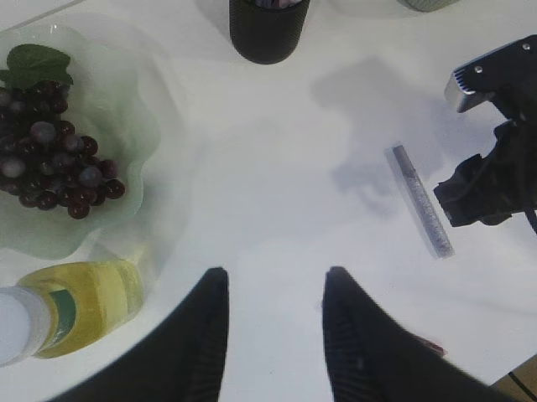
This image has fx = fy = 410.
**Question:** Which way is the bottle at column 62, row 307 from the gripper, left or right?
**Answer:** Going by the photo, left.

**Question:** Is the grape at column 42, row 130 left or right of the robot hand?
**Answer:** For the grape at column 42, row 130, it's left.

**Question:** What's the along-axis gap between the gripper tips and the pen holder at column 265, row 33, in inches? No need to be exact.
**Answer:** About 13 inches along the axis.

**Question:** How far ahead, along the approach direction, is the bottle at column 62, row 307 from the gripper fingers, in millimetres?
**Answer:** Something like 107 millimetres.

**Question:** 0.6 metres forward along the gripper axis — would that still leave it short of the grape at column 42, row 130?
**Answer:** No.

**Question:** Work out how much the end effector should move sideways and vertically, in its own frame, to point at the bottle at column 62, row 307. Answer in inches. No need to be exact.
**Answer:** Shift 5 inches left and 3 inches down.

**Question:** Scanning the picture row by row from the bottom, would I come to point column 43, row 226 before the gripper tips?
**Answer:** No.

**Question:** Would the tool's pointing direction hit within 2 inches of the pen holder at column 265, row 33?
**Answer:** No.

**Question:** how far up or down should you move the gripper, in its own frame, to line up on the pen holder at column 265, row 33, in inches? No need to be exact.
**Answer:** It's 3 inches up in the gripper's frame.

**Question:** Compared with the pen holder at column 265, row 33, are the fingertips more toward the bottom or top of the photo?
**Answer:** The fingertips are closer to the bottom edge than the pen holder at column 265, row 33.

